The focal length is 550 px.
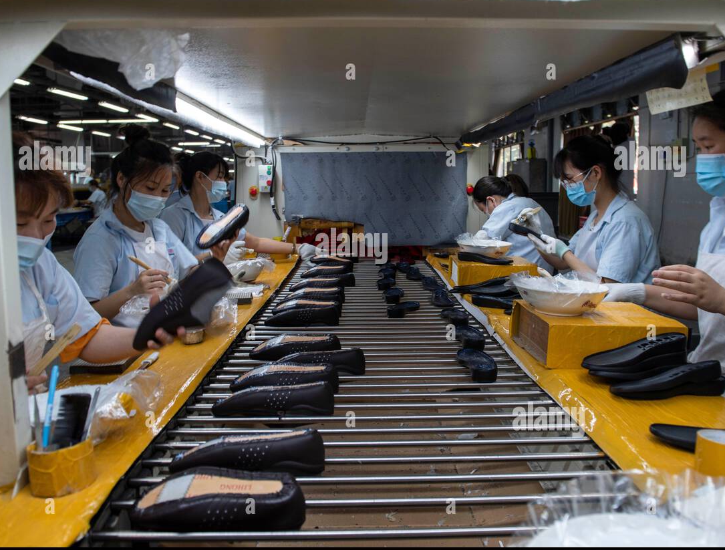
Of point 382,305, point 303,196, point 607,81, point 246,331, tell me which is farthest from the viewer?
point 303,196

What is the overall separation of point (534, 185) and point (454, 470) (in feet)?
20.2

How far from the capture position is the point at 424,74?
2.56 m

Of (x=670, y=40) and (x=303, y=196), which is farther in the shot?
(x=303, y=196)

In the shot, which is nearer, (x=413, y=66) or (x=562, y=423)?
(x=562, y=423)

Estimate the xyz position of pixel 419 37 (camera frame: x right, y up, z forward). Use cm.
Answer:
(19, 81, 188)

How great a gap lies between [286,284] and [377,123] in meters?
1.66

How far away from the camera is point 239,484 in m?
1.04

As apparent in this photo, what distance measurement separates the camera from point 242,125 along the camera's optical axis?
172 inches

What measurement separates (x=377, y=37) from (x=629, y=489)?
1.54 m

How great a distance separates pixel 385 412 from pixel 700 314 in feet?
4.33

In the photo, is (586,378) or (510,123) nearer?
(586,378)

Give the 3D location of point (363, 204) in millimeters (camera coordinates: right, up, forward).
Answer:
(4, 710, 5536)

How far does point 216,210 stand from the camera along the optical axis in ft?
13.9

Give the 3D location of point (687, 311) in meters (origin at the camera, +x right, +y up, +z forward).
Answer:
(1.22, -0.14, 2.08)

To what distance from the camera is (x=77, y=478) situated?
1038 mm

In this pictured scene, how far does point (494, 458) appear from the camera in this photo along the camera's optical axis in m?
1.28

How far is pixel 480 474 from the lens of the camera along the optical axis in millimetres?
1242

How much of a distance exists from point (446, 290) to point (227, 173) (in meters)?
1.87

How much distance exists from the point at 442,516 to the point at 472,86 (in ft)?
6.76

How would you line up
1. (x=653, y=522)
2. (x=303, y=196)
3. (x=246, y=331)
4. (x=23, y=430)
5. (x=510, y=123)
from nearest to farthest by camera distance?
(x=653, y=522), (x=23, y=430), (x=246, y=331), (x=510, y=123), (x=303, y=196)

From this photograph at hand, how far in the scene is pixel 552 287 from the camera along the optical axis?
5.96 ft

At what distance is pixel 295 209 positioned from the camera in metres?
5.57
